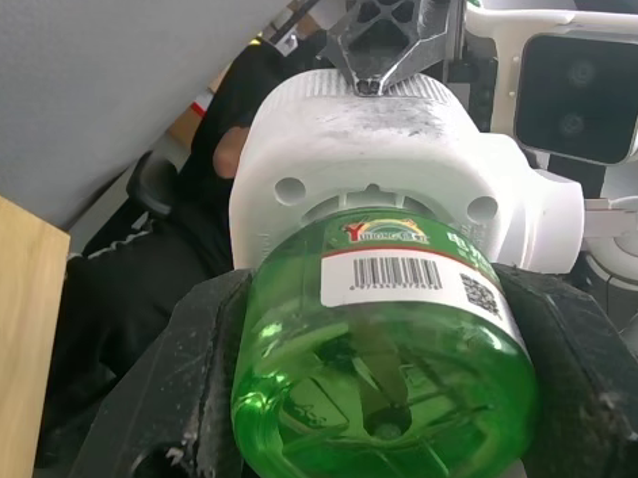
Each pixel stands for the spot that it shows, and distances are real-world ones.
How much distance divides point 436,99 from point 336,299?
58mm

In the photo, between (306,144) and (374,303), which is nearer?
(374,303)

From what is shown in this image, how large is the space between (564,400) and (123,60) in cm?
77.2

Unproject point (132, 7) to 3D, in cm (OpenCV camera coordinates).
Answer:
(-23.6, -29.1, 67.3)

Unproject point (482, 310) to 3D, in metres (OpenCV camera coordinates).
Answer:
(0.021, 0.009, 0.070)

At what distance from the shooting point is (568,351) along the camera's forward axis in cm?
6.7

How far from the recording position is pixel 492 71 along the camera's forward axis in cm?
17.7

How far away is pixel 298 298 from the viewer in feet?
0.239

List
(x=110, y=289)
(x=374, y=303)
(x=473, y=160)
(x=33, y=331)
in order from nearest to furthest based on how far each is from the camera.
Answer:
(x=374, y=303) < (x=473, y=160) < (x=33, y=331) < (x=110, y=289)

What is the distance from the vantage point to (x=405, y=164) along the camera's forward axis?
3.76 inches

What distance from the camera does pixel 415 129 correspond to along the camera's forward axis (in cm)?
9.7

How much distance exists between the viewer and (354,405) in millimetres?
73

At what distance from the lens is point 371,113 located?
10.1 cm

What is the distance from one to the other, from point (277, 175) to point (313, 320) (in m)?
0.037

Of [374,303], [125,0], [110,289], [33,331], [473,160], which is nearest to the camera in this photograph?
[374,303]

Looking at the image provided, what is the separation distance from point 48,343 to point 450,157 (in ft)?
1.407

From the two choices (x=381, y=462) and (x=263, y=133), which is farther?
(x=263, y=133)

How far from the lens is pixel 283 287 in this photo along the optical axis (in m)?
0.077

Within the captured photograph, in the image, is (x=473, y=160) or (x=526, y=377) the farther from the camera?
(x=473, y=160)

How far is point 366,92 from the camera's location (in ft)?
0.350

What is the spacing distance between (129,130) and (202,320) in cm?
87.5

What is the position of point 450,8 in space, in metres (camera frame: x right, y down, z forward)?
(0.040, -0.071, 0.164)

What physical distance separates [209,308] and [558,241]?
140 mm
